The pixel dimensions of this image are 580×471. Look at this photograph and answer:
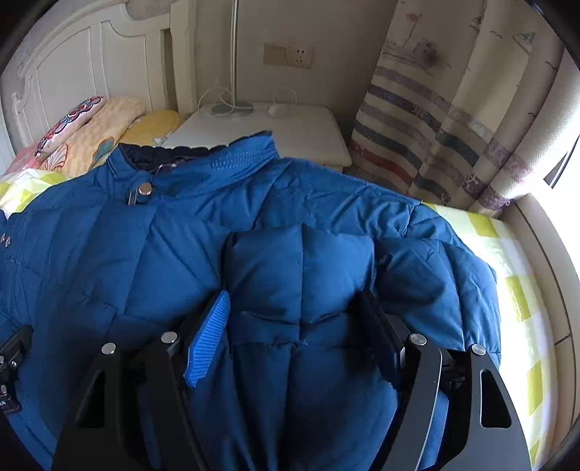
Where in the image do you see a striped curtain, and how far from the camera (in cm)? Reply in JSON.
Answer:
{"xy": [453, 127], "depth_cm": 31.6}

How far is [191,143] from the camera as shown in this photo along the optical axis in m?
0.499

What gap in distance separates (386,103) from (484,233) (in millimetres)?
439

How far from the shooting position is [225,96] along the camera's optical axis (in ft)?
2.220

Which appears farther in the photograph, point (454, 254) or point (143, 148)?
point (143, 148)

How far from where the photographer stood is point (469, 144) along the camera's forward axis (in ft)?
0.936

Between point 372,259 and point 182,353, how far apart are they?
10.8 centimetres

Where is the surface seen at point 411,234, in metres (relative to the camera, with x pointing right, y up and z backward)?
(0.085, 0.005, -0.144)

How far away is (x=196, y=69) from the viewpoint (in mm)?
580

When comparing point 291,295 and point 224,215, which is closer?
point 291,295

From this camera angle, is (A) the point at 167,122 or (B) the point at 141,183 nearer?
(B) the point at 141,183

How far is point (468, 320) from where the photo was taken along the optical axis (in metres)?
0.092

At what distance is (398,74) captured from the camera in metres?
0.401

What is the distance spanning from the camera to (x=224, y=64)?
584 millimetres

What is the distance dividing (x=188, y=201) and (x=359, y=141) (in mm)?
559

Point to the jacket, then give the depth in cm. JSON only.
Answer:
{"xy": [181, 236], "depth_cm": 11.9}

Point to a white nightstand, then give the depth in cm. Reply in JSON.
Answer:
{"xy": [290, 127], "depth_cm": 57.9}

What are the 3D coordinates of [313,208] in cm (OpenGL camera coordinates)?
(1.4, 2.2, -14.7)

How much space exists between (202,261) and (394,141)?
57.3 centimetres

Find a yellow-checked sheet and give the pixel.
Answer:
(515, 290)

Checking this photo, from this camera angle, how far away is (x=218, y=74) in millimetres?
612

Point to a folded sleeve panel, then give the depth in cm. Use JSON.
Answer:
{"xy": [301, 268], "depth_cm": 11.3}
